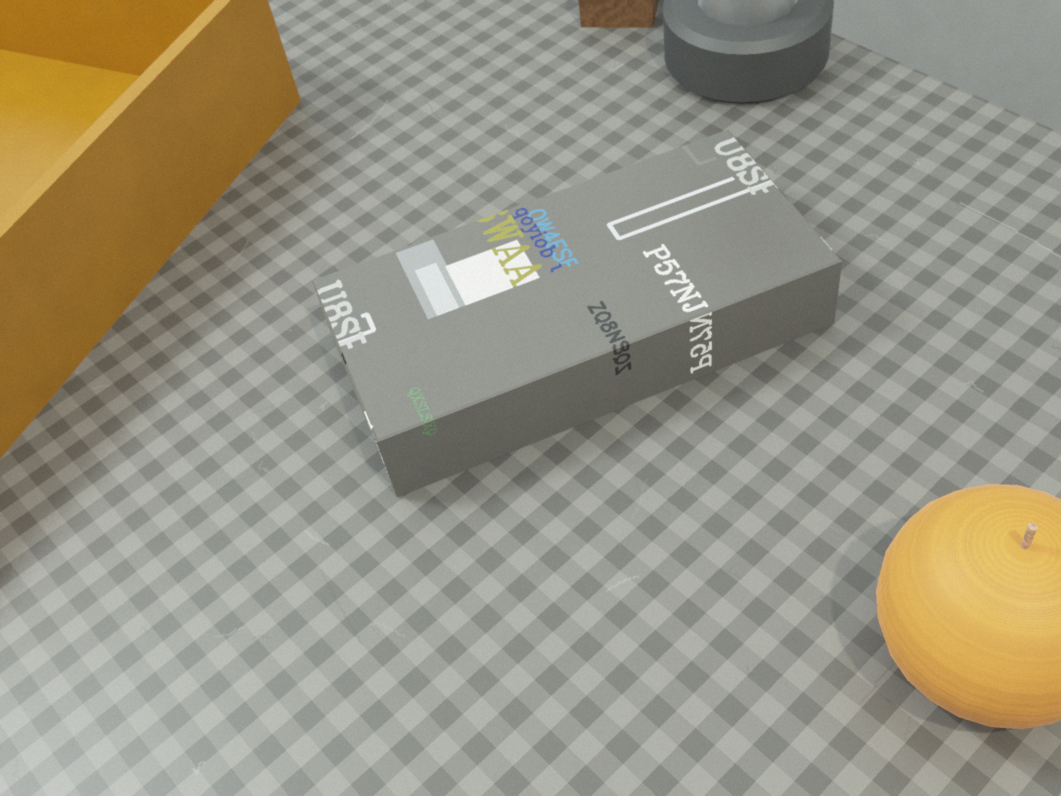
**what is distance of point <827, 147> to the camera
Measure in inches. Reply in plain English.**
Approximately 21.2in.

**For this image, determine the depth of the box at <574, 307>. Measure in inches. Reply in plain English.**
It's about 17.4in away.

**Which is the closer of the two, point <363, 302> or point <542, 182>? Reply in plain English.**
point <363, 302>

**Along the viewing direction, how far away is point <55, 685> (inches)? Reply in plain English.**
I'd estimate 16.1in.

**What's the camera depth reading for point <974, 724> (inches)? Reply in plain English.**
I'd say 14.2in.

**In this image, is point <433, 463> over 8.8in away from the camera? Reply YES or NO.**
YES

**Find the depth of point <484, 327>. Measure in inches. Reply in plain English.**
I'd estimate 17.4in.

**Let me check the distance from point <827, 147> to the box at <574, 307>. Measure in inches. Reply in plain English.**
They're about 6.9in apart.

